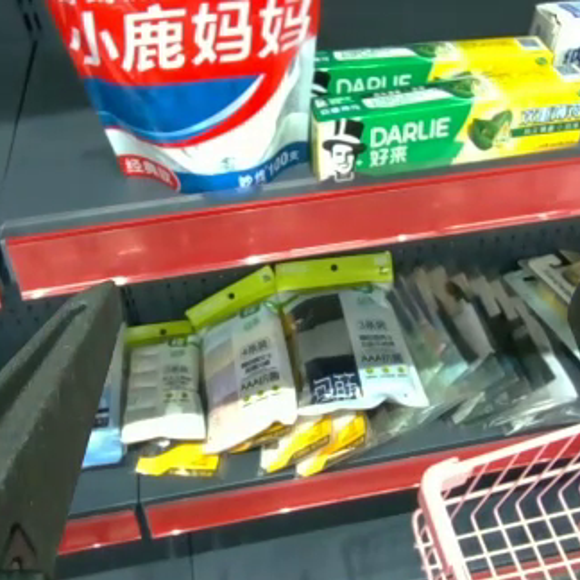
How far does the white pack at x=162, y=401 lie from the point of view of this shot in meters? Use a full sentence.

By my estimate, the white pack at x=162, y=401 is 0.677 m from the camera.

How wide does the hand have to open to take the white pack at x=162, y=401 in meters? Use a full sentence.

From the image, the width of the white pack at x=162, y=401 is estimated at 0.082 m.

